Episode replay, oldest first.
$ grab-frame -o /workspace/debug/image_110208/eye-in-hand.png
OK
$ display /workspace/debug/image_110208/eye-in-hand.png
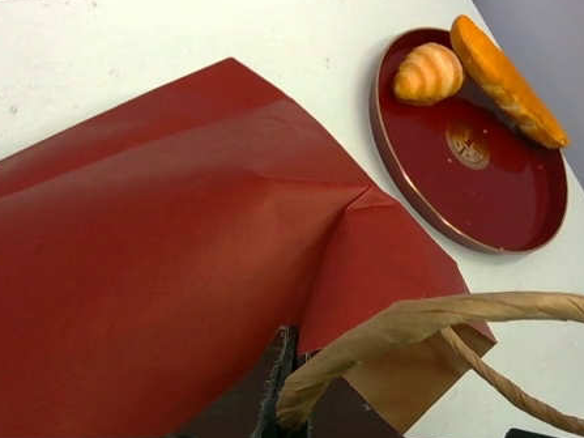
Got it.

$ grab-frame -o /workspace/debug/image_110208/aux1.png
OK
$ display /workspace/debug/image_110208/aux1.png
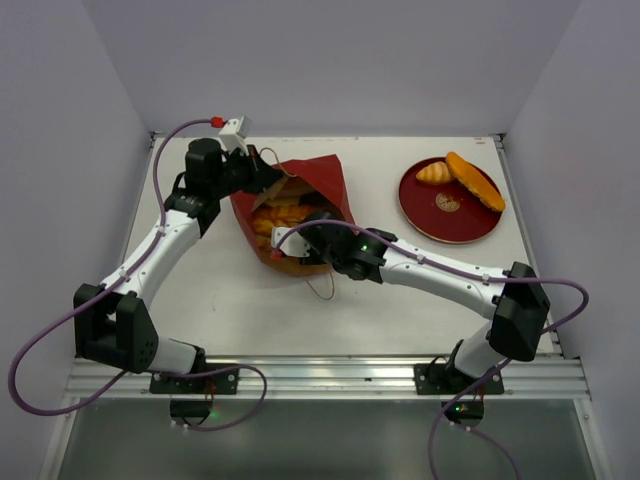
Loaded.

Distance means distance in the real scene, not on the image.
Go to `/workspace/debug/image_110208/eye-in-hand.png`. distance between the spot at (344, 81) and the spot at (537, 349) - 363 millimetres.
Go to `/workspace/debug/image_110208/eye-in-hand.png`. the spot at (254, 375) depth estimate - 115 millimetres.
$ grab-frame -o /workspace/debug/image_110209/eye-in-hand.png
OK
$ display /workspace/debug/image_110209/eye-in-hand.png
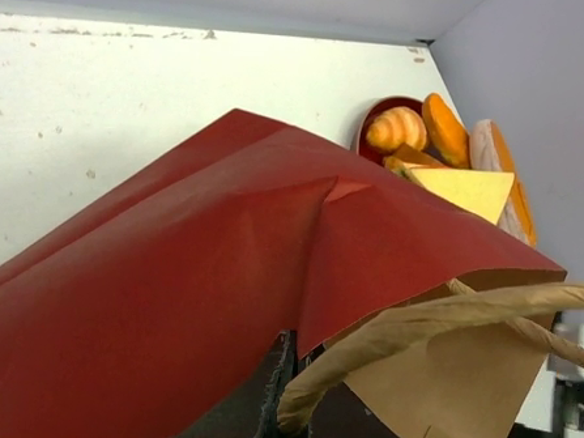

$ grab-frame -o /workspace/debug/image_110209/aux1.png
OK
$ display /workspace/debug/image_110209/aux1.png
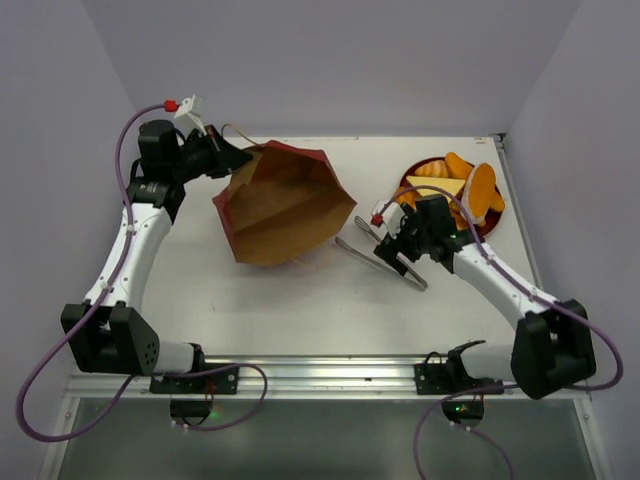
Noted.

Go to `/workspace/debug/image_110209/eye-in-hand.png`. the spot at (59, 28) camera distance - 499 millimetres.
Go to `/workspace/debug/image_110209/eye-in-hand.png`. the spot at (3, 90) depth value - 446 millimetres.
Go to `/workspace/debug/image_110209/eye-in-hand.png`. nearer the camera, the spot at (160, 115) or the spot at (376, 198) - The spot at (376, 198).
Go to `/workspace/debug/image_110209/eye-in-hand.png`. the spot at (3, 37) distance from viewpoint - 465 millimetres.
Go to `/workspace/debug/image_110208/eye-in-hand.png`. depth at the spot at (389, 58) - 582 millimetres.
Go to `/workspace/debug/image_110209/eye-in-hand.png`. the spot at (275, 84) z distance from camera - 634 millimetres.
